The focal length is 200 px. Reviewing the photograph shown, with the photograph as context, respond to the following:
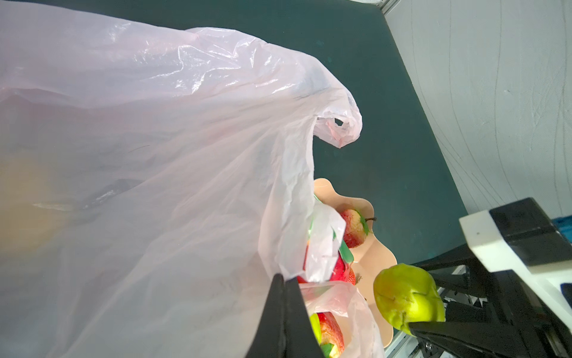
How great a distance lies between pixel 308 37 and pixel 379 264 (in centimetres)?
45.3

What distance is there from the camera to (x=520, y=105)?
465 mm

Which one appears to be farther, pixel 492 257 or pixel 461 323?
pixel 461 323

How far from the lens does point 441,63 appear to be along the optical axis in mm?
571

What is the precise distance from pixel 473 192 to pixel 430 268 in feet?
1.74

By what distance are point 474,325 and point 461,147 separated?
0.57 meters

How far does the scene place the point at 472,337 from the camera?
0.17 meters

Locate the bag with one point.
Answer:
(154, 148)

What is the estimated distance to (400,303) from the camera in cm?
19.3

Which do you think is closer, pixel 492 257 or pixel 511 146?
pixel 492 257

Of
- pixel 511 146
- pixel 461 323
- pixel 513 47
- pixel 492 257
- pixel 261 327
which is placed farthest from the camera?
pixel 511 146

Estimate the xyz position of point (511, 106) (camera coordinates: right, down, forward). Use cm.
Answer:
(54.4, -15.1, 47.8)

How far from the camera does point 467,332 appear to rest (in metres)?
0.17

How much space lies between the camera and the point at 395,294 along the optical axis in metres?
0.20

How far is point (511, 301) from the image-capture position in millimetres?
176

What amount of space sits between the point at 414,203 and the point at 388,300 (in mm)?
353

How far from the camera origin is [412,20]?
60.3 cm

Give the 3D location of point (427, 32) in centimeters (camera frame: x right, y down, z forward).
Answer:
(41.7, -38.4, 58.1)
